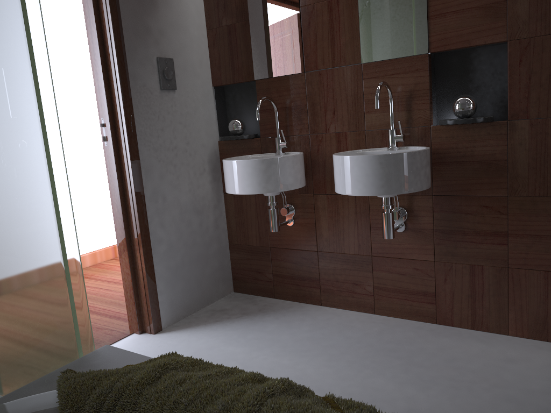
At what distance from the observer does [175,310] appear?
2.61 m

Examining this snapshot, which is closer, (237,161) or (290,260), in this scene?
(237,161)

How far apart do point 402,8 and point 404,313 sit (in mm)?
1445

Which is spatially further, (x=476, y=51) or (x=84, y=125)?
(x=84, y=125)

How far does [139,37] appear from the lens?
2358 millimetres

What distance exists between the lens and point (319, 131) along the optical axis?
2471 mm

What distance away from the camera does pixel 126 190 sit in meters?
2.38

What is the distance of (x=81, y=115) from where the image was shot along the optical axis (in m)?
3.86

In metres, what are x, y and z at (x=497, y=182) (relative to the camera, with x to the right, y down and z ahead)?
(0.95, -0.10, 2.05)

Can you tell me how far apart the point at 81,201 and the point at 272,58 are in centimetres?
219

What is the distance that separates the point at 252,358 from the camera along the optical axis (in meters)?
2.13

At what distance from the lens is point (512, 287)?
2.09 metres

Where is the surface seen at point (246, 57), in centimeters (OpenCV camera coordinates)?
(-16, -82, 264)

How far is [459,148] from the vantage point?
82.8 inches

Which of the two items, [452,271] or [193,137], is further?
[193,137]

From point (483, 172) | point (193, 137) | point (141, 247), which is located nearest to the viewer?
point (483, 172)

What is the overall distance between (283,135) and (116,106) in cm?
84

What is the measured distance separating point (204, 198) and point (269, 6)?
1.11m

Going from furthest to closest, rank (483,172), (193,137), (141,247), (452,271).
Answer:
1. (193,137)
2. (141,247)
3. (452,271)
4. (483,172)

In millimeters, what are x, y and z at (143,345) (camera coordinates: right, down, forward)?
(-654, 689, 2363)

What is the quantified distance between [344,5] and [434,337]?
5.28 ft

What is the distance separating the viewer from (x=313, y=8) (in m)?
2.36

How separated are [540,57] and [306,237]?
1.38 meters
